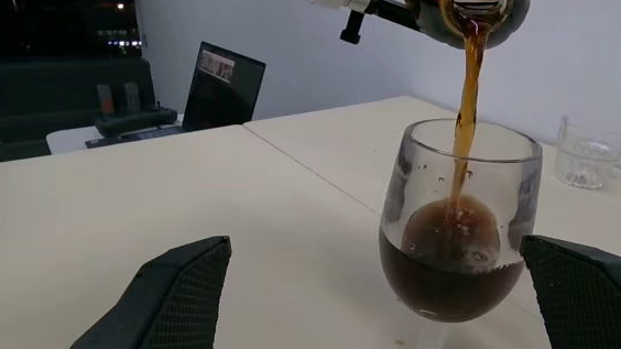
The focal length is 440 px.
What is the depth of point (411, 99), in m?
0.89
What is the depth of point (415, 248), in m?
0.20
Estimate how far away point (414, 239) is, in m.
0.20
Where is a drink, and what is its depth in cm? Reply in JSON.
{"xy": [444, 273], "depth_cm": 19.7}
